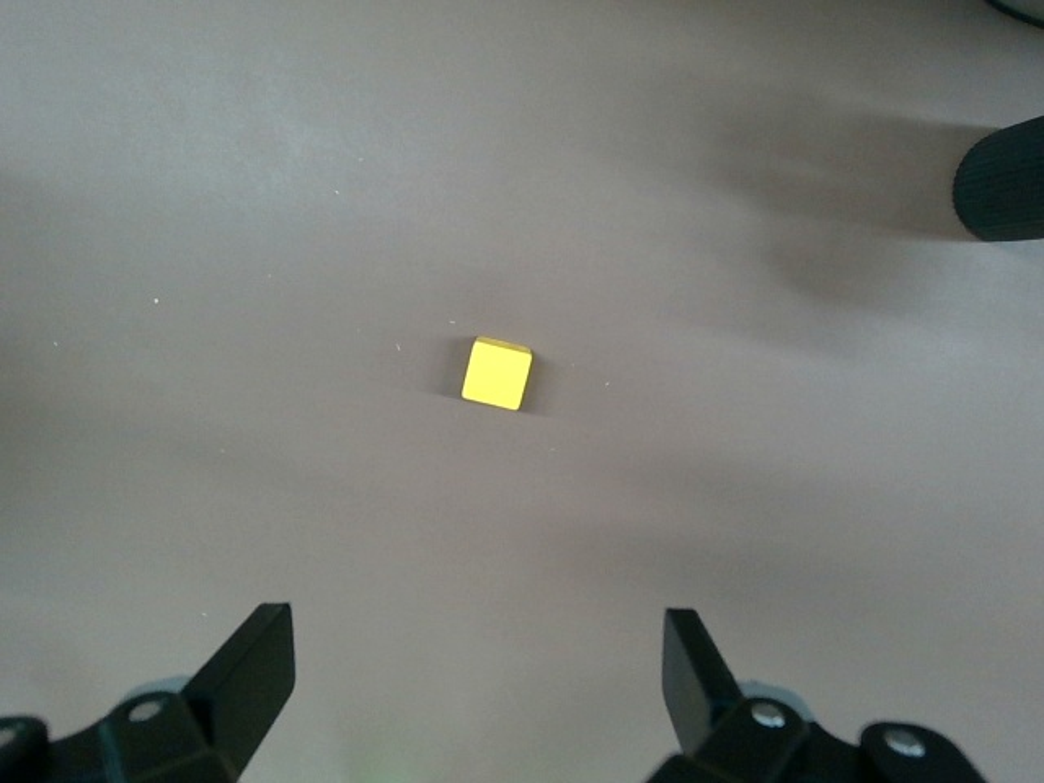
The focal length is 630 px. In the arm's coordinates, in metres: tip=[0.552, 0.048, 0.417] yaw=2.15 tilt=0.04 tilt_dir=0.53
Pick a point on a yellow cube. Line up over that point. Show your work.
Yellow cube: pixel (498, 366)
Spot straight below the gripper: (509, 397)
Gap right in the image ≈ -0.009 m
Gap up in the image ≈ 0.026 m
Image right, in the arm's axes = (cos(yaw), sin(yaw)) = (cos(2.15), sin(2.15)) = (-0.547, 0.837)
Image up, in the arm's axes = (-sin(yaw), cos(yaw)) = (-0.837, -0.547)
Move = gap right · image right + gap up · image up = -0.009 · (-0.547, 0.837) + 0.026 · (-0.837, -0.547) = (-0.017, -0.022) m
Target = tip + move = (0.552, 0.048) + (-0.017, -0.022) = (0.535, 0.026) m
Distance to move = √((-0.017)² + (-0.022)²) = 0.028 m
Lined up to begin with (within 0.02 m)? 0.028 ≥ 0.02, so no
